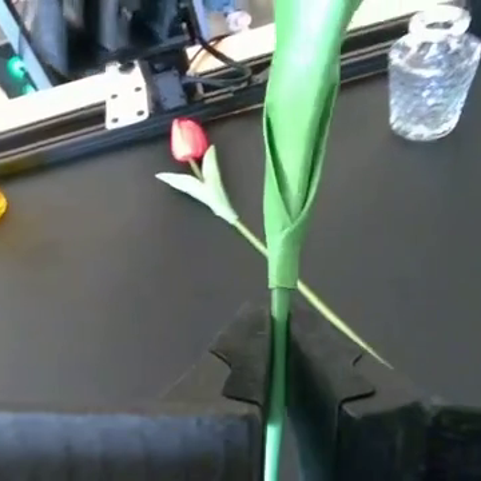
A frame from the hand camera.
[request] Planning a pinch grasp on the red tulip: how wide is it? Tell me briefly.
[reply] Maybe 3.5 centimetres.
